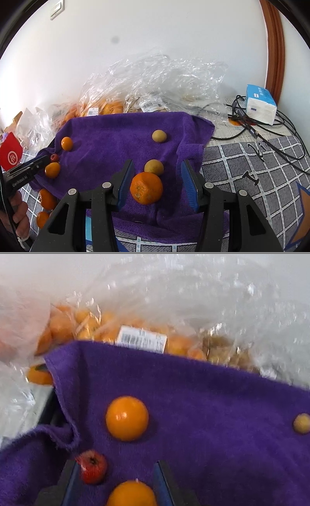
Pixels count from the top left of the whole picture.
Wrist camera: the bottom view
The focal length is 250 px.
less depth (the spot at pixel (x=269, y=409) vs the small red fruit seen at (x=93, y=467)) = small red fruit seen at (x=93, y=467)
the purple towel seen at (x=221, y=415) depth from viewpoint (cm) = 25.0
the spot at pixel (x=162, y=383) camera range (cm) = 25.4
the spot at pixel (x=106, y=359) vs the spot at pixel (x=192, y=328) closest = spot at pixel (x=106, y=359)
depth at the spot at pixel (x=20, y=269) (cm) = 30.7
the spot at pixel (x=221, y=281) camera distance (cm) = 27.6
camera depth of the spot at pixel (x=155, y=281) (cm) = 30.7
